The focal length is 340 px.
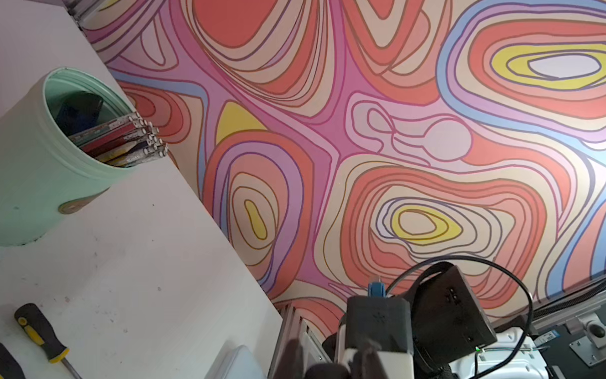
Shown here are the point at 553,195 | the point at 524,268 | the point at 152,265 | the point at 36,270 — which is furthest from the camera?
the point at 524,268

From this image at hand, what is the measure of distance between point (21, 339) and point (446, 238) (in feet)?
2.268

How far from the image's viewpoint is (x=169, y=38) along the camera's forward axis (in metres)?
0.673

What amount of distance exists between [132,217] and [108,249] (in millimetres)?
70

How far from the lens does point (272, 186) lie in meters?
0.736

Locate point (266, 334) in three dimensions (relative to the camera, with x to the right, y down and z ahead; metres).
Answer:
(-0.068, 0.266, 0.684)

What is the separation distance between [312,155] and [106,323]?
431 mm

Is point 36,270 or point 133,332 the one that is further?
point 133,332

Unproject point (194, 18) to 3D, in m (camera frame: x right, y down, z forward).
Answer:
(-0.208, -0.314, 0.654)

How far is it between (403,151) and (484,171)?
0.561 feet

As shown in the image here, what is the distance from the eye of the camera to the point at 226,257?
686mm

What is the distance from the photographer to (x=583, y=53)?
57.0cm

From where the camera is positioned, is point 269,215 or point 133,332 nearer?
point 133,332

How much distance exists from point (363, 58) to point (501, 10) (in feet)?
0.847

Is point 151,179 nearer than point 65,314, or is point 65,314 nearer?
point 65,314

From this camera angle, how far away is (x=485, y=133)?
0.638m

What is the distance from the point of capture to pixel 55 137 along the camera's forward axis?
0.977 ft

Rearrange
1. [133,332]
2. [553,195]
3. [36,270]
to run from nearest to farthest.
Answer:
[36,270] < [133,332] < [553,195]

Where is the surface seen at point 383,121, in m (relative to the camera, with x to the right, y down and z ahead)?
(0.164, -0.128, 0.658)

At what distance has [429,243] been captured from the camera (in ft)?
2.385

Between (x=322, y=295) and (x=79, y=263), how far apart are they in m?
0.515

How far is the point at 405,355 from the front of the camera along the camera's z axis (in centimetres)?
16.0

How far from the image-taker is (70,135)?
1.215 feet
